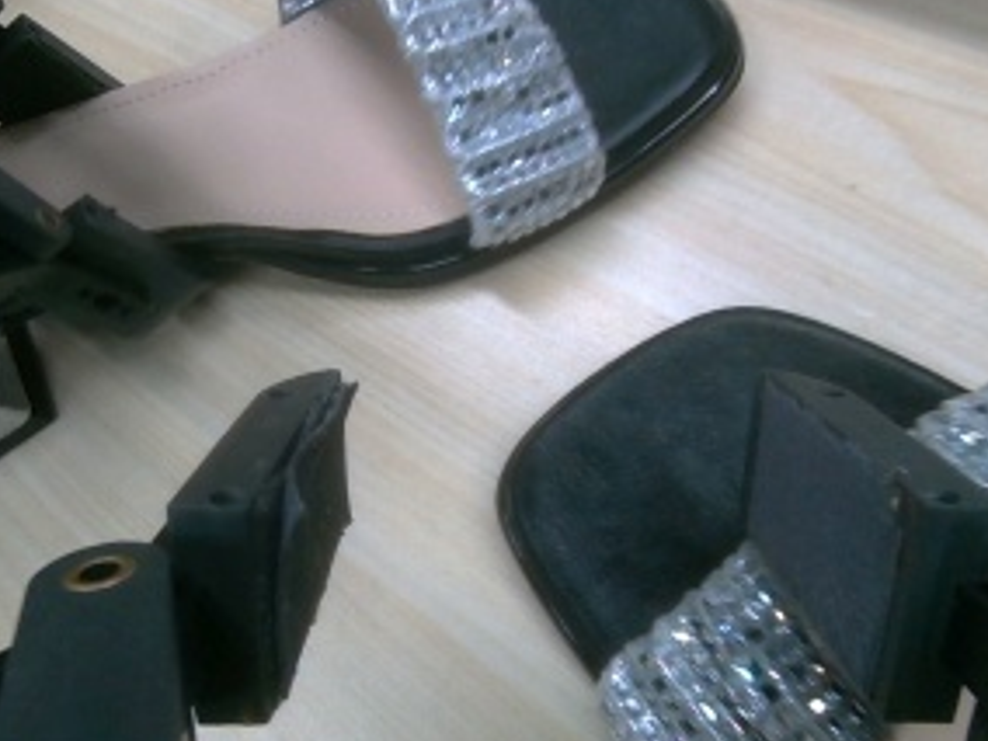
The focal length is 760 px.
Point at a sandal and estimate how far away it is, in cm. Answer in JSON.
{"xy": [328, 172], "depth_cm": 18.2}
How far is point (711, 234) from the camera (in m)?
0.166
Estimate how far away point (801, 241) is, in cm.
16.2
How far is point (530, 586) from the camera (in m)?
0.151
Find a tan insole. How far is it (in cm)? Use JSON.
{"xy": [283, 137], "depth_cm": 18.6}
